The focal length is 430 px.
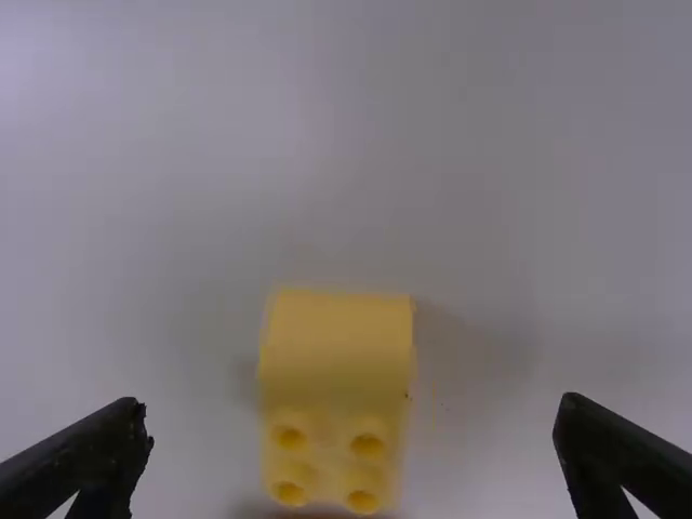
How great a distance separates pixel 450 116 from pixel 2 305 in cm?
11.8

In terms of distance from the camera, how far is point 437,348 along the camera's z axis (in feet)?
0.336

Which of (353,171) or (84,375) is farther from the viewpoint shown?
(84,375)

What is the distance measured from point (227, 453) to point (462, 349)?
0.074m

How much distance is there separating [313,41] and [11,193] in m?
0.076

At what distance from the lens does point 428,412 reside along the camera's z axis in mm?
110

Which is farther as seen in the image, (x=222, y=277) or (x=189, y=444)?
(x=189, y=444)

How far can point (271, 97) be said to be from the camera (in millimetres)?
83

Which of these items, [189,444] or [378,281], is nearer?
[378,281]

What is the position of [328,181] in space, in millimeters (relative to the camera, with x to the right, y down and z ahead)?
(-4, -17, 88)

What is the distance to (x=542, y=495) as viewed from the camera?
11.9cm

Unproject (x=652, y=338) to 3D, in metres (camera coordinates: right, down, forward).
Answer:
(0.070, 0.017, 0.097)

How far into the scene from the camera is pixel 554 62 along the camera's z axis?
0.249 feet

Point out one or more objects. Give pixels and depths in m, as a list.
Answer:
- yellow block (336, 378): 0.083 m

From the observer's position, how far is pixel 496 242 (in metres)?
0.091

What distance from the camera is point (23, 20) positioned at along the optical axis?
8.1 centimetres

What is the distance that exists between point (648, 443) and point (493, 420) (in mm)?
45

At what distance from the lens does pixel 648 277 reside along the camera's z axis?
0.091 m
